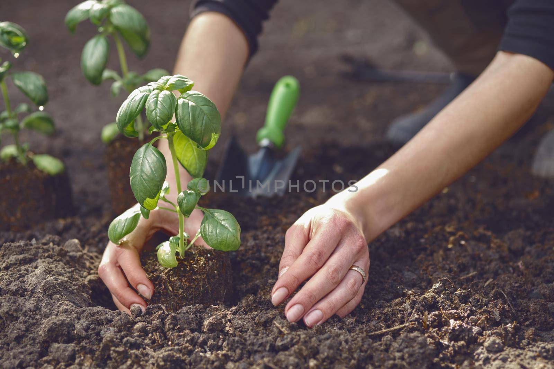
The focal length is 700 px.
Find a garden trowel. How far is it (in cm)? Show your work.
Pixel: (268, 156)
Endpoints: (243, 195), (297, 80)
Size in pixels = √((297 - 243)² + (195 - 80)²) = 127 px
True size ≈ 23.0 cm
Distance from the camera = focal length × true size / size in pixels = 700 × 23.0 / 127 = 126.8 cm
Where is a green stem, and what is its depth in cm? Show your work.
Pixel: (178, 192)
Endpoints: (171, 132), (181, 256)
Size in pixels = √((181 - 171)² + (256 - 132)²) = 124 px
True size ≈ 14.7 cm
Distance from the camera = focal length × true size / size in pixels = 700 × 14.7 / 124 = 83.0 cm
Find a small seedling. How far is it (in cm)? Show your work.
Pixel: (184, 153)
Endpoints: (164, 76), (176, 265)
Size in pixels = √((176 - 164)² + (265 - 76)²) = 189 px
True size ≈ 21.1 cm
Distance from the camera = focal length × true size / size in pixels = 700 × 21.1 / 189 = 78.1 cm
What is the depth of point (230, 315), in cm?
83.2
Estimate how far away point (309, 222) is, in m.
0.845
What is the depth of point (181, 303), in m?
0.850
